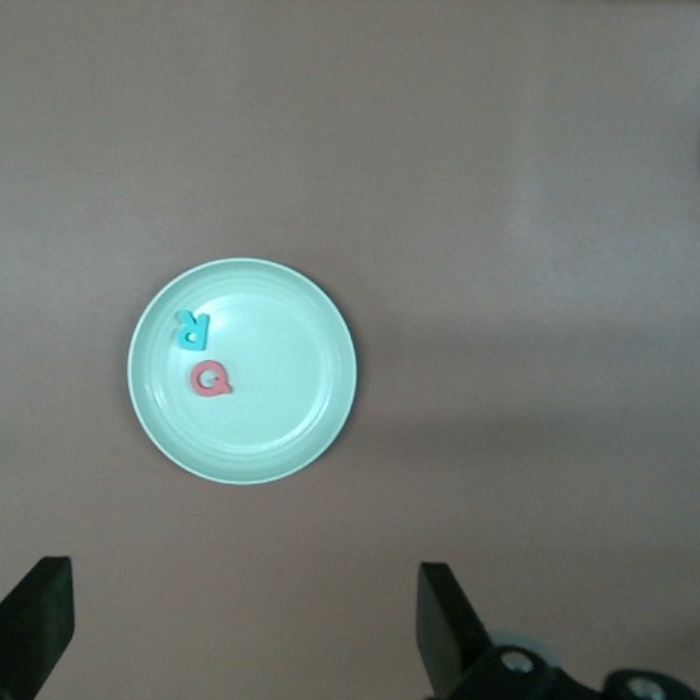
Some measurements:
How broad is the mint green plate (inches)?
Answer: To fit around the mint green plate, the fingers should spread 7.9 inches.
